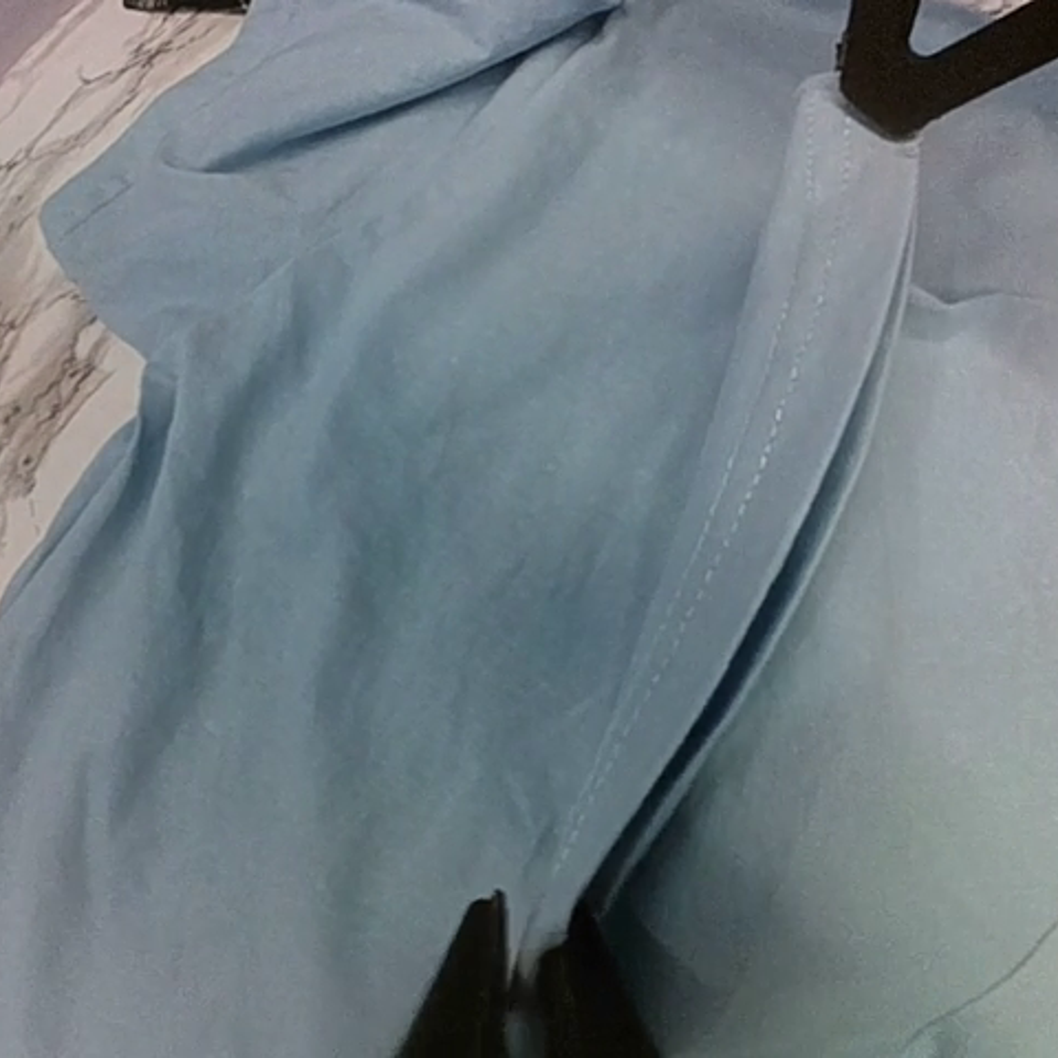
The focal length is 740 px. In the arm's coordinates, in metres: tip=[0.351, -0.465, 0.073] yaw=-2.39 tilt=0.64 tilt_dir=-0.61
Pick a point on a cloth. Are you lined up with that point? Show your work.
Cloth: at (693, 552)
Where the gripper would land if lowered vertically: (573, 845)
Offset right in the image ~ 0.027 m
Offset up in the image ~ 0.062 m
Image right, in the arm's axes = (cos(yaw), sin(yaw)) = (cos(-2.39), sin(-2.39)) = (-0.731, -0.683)
Image up, in the arm's axes = (-sin(yaw), cos(yaw)) = (0.683, -0.731)
Move = offset right * image right + offset up * image up = 0.027 * (-0.731, -0.683) + 0.062 * (0.683, -0.731) = (0.023, -0.064) m
New position = tip + move = (0.351, -0.465) + (0.023, -0.064) = (0.374, -0.529) m
Distance to move = sqrt(0.023**2 + (-0.064)**2) = 0.068 m
Lined up (within 0.02 m)? 0.068 >= 0.02, so no
